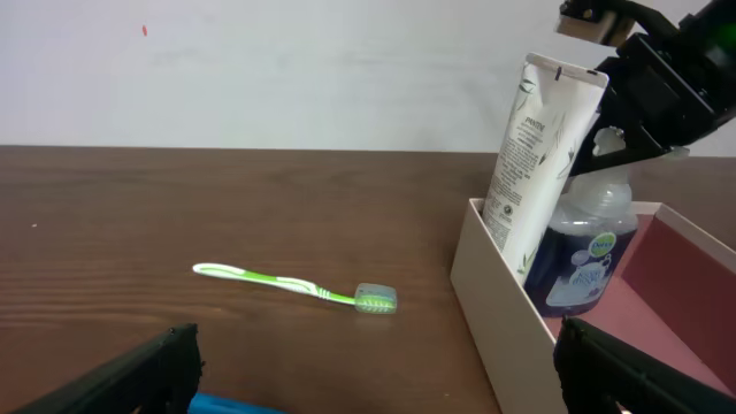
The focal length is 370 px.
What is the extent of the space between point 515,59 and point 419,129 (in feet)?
0.59

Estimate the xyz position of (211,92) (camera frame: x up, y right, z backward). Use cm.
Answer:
(16.9, -23.3, -54.3)

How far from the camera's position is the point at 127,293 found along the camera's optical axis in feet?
1.05

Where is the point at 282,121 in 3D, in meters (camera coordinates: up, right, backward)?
(0.135, -0.137, -0.580)

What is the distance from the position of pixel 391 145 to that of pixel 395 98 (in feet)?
0.26

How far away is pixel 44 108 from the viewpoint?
0.53 m

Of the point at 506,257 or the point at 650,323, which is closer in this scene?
the point at 506,257

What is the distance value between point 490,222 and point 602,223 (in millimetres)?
84

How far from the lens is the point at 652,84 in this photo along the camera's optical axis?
0.696ft

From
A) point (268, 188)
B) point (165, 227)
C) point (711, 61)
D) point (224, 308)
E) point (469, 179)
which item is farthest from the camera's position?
point (469, 179)

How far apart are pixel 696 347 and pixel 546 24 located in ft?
1.51

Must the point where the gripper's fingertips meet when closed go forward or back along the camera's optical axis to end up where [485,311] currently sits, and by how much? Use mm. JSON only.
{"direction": "forward", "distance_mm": 186}

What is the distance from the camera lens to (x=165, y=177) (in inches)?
19.59

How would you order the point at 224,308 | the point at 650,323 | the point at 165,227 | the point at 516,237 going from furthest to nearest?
the point at 165,227, the point at 650,323, the point at 224,308, the point at 516,237

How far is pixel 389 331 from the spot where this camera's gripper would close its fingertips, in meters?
0.23

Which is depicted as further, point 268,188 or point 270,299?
point 268,188

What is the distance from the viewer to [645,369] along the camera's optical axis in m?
0.06

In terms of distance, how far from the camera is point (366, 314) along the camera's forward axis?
324 millimetres

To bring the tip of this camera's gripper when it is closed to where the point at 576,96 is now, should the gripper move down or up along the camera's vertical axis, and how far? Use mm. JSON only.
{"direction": "up", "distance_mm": 102}

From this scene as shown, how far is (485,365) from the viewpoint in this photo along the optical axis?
0.28m

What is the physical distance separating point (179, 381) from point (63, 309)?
29.8 centimetres

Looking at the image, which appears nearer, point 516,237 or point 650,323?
point 516,237

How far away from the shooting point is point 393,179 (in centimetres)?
54.3

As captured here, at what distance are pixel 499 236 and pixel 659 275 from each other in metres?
0.18

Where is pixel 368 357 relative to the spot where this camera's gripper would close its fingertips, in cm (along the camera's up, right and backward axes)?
(-8.1, 0.0, -19.1)

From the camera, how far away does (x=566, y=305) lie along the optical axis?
32.3cm

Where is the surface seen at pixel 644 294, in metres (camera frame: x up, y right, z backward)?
(-0.085, 0.267, -0.360)
